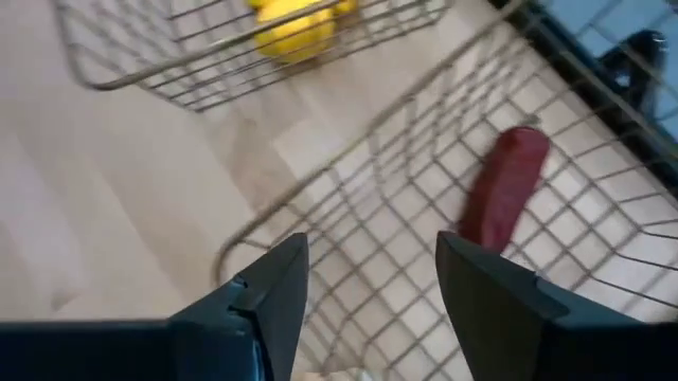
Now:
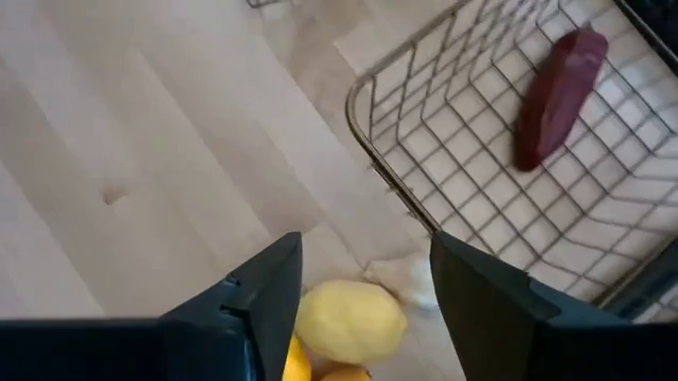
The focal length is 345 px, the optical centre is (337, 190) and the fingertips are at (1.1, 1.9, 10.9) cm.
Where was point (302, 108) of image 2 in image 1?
[240, 210]
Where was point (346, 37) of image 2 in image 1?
[285, 137]
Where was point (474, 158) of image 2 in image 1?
[415, 260]
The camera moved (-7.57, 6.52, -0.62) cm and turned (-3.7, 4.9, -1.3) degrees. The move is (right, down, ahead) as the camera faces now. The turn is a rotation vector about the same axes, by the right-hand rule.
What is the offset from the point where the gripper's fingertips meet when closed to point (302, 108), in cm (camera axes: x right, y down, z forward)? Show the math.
In image 1: (240, 210)
Lens distortion: small
Without the rotation = (240, 210) rotated by (3.7, -4.9, 1.3) degrees = (207, 185)
Disparity in x = 207 - 302 = -95 px
Pixels from centre = 207 - 337 = -130 px
Depth = (focal length · move right - pixels from centre · move ahead) / disparity = (345 · (-7.57) - (-130) · (-0.62)) / (-95) = (-2611.65 - 80.6) / (-95) = -2692.25 / (-95) = 28.3 cm
Right of the camera = (x - centre x) · depth / focal length = (302 - 337) · 28.3 / 345 = -2.9 cm
Down from the camera = (y - centre y) · depth / focal length = (108 - 190) · 28.3 / 345 = -6.7 cm
Offset = (right, down, depth) - fingertips = (-2.9, -6.7, 28.3) - (1.1, 1.9, 10.9) = (-4.0, -8.6, 17.4) cm
Is that point where the fingertips would close? no
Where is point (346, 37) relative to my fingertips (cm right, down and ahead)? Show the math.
In image 1: (285, 137)
Lens distortion: small
Without the rotation = (285, 137) rotated by (3.7, -4.9, 1.3) degrees = (255, 111)
Disparity in x = 255 - 346 = -91 px
Pixels from centre = 255 - 337 = -82 px
Depth = (focal length · move right - pixels from centre · move ahead) / disparity = (345 · (-7.57) - (-82) · (-0.62)) / (-91) = (-2611.65 - 50.84) / (-91) = -2662.49 / (-91) = 29.3 cm
Right of the camera ≈ 0.8 cm
Down from the camera ≈ -13.1 cm
Offset = (right, down, depth) - fingertips = (0.8, -13.1, 29.3) - (1.1, 1.9, 10.9) = (-0.3, -15.0, 18.4) cm
Is that point where the fingertips would close? no
